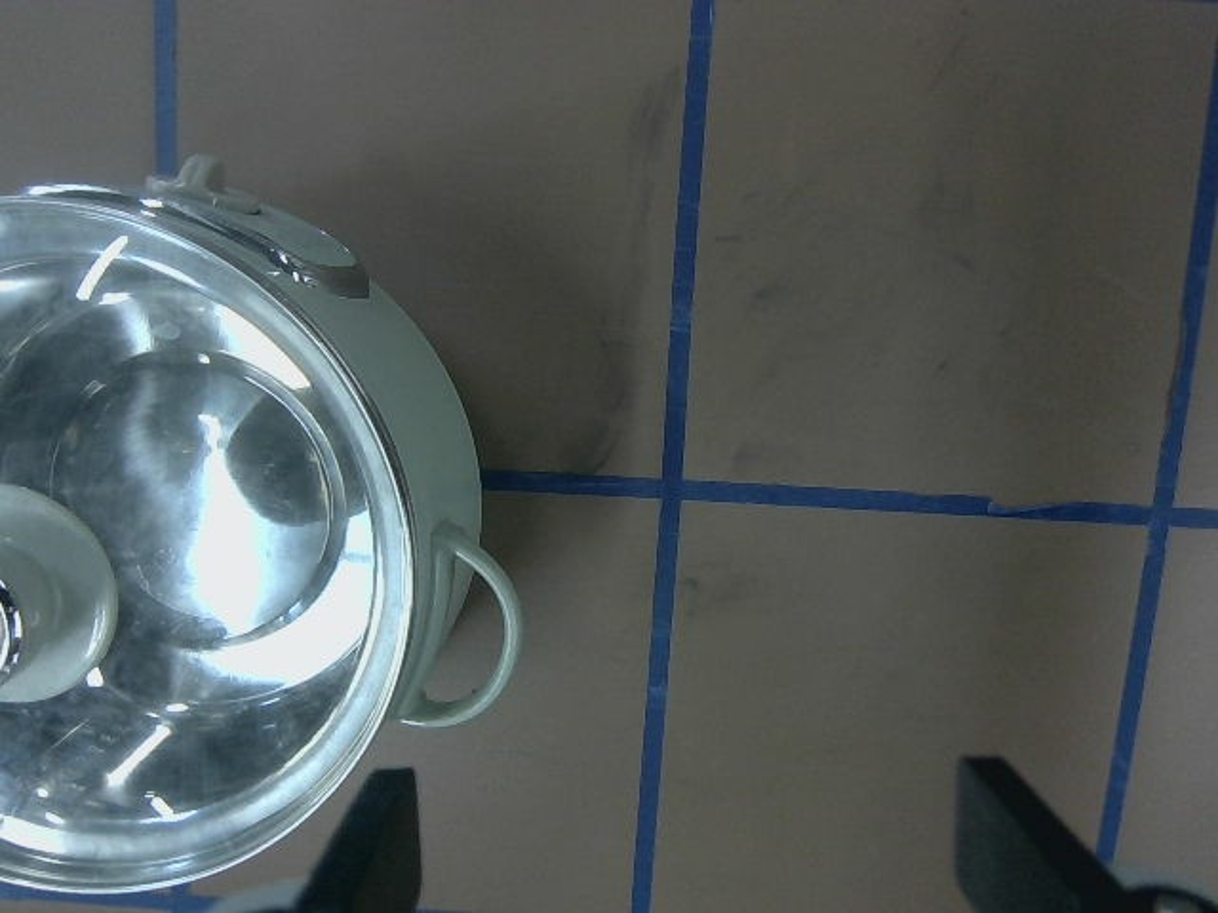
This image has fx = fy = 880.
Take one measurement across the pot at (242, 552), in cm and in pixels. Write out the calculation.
Real span: about 23.0 cm
Opposite edges: (259, 202), (259, 849)
Span in pixels = 849 - 202 = 647 px
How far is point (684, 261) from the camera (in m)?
0.406
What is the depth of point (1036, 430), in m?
0.415
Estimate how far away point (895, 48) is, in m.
0.390
